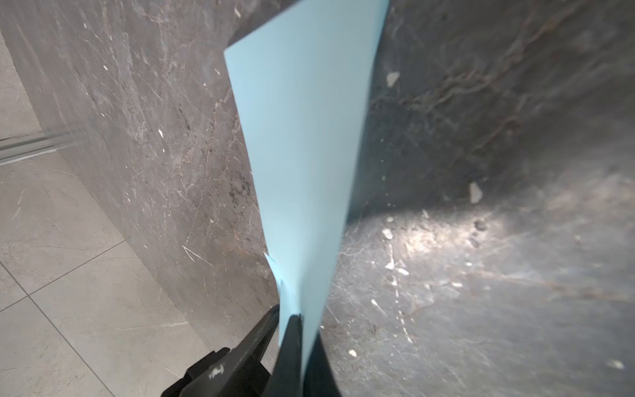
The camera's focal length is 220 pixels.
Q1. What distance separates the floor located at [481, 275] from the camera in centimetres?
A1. 8.6 centimeters.

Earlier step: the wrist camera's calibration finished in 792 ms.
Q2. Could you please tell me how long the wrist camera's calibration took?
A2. 792 ms

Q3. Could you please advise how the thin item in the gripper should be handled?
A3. Please hold it gently and move it slowly so that it doesn't crease or tear.

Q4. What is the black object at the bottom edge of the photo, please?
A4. The gripper's fingers

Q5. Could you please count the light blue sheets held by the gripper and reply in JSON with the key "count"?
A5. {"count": 1}

